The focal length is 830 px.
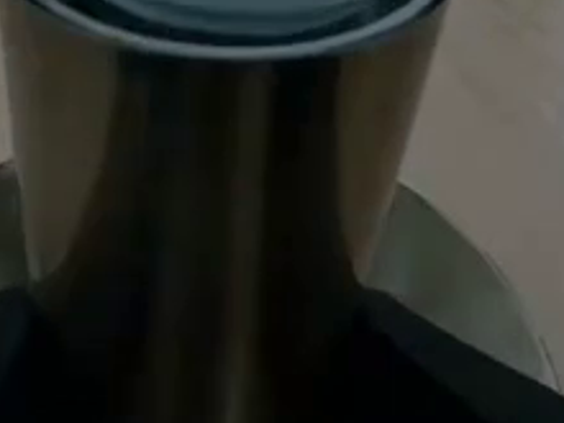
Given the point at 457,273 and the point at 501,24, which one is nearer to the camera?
the point at 457,273

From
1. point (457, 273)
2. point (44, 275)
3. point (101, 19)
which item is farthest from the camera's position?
point (457, 273)

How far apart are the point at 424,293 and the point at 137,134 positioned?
0.078m

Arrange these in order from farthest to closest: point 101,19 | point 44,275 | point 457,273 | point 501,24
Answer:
point 501,24
point 457,273
point 44,275
point 101,19

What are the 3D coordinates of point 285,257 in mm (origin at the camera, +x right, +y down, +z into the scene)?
(0, 4, 78)

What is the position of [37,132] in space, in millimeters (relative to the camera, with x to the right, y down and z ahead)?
(-22, -7, 73)

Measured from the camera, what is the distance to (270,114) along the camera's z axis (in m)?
0.065

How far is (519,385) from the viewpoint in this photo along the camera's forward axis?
8.4cm

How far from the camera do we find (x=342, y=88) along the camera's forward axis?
6.6 cm

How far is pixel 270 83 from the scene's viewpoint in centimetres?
6.3

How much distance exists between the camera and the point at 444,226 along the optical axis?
0.489 feet

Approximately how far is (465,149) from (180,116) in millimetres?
113

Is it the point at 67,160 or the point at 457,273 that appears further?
the point at 457,273

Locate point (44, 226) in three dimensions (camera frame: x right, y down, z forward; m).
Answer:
(-0.024, 0.002, 0.081)

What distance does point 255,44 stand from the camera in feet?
0.213

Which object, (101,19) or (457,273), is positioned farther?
(457,273)

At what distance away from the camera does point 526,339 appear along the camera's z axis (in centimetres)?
13.2

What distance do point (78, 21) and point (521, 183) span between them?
4.60 inches

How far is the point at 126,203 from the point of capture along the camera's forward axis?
0.072 m

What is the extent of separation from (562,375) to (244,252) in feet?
0.248

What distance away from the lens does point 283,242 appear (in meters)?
0.076

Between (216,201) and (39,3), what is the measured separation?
0.072 ft
